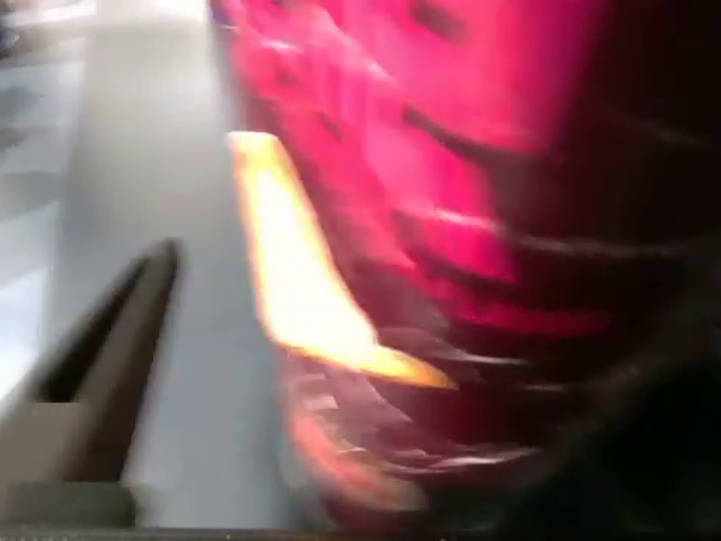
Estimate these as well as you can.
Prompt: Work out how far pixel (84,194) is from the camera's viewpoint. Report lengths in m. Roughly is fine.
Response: around 0.22 m

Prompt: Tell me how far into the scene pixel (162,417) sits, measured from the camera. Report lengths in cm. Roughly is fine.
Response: around 15 cm

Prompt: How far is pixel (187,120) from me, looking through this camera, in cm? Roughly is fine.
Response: around 26 cm

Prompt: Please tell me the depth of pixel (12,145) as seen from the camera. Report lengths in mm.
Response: around 250 mm

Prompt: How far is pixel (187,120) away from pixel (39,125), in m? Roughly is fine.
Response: around 0.09 m

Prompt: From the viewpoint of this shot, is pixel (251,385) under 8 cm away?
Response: nope

